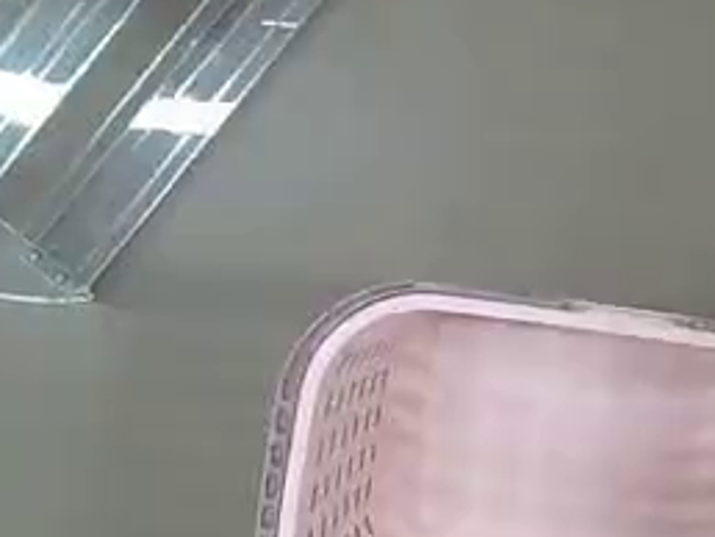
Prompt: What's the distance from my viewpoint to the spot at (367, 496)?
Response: 63.2 cm

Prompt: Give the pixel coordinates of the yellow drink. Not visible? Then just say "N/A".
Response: N/A

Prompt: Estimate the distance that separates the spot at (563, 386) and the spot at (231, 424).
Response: 20.5 cm

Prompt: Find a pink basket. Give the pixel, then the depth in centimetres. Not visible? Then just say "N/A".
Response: (599, 516), 63.7 cm

